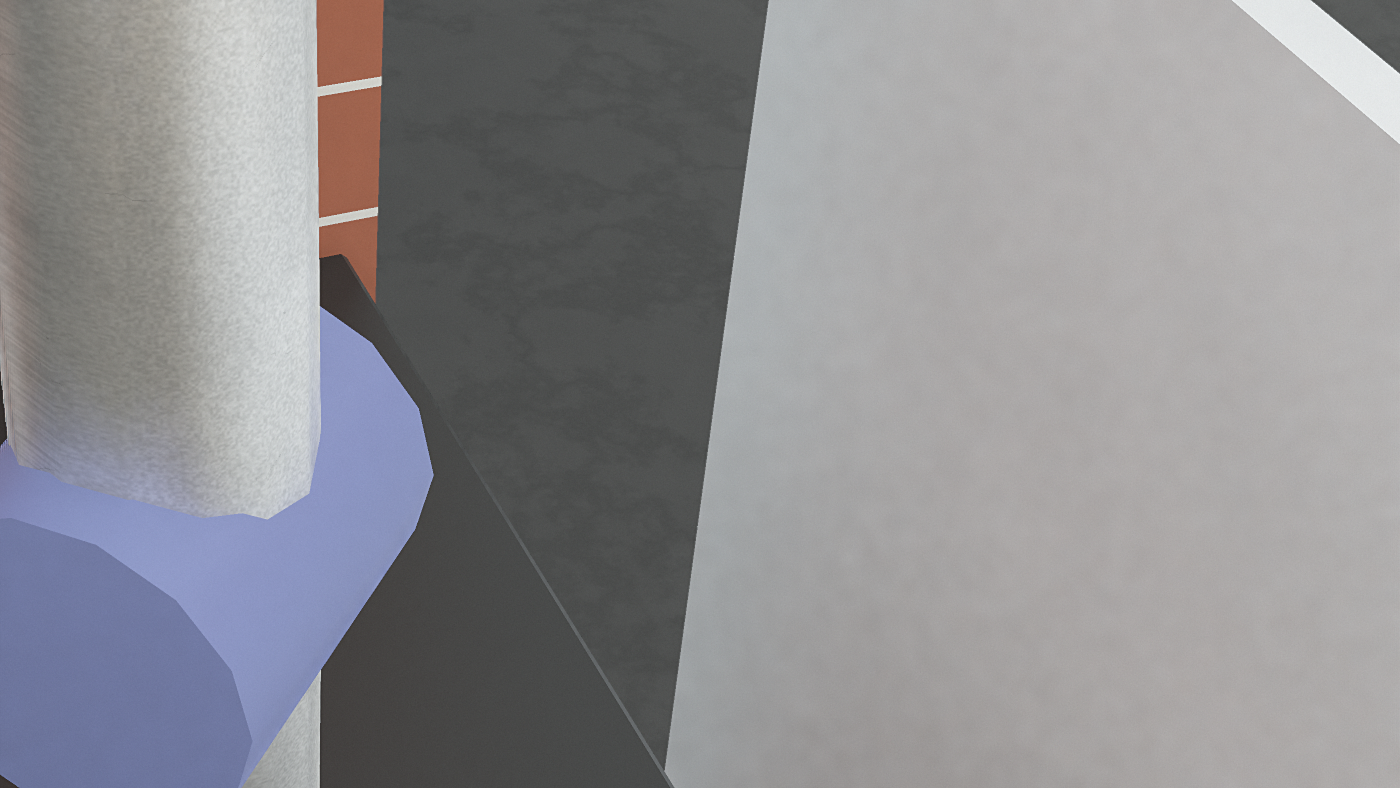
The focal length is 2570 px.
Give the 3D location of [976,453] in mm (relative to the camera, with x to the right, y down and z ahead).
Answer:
(86, 18, 796)

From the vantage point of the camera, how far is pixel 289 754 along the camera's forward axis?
0.467 m

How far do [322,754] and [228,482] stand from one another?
0.250 meters

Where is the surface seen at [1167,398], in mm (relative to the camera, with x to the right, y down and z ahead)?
(127, 1, 696)

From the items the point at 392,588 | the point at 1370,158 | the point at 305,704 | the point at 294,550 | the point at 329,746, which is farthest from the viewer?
the point at 392,588

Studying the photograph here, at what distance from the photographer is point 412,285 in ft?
7.665

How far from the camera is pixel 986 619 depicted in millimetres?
813

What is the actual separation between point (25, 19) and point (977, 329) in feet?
1.504

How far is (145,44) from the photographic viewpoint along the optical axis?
359 millimetres

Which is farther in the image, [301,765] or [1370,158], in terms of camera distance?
[1370,158]

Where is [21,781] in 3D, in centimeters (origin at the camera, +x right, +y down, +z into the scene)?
(-11.7, 6.7, 44.4)

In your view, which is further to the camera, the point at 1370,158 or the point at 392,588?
the point at 392,588

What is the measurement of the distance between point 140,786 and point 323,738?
0.730 ft

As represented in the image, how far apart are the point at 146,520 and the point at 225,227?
0.055 m

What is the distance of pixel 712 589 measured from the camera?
1006 mm

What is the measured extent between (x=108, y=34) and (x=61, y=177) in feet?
0.089

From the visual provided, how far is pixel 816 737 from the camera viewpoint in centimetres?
94.8

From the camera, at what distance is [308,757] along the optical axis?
0.475 metres

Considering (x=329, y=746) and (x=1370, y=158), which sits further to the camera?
(x=329, y=746)

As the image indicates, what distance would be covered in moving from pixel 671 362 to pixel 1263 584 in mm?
1624

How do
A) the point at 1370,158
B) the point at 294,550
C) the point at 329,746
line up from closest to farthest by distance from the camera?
1. the point at 294,550
2. the point at 1370,158
3. the point at 329,746

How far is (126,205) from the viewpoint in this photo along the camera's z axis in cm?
37.6

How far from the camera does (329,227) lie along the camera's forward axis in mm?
807
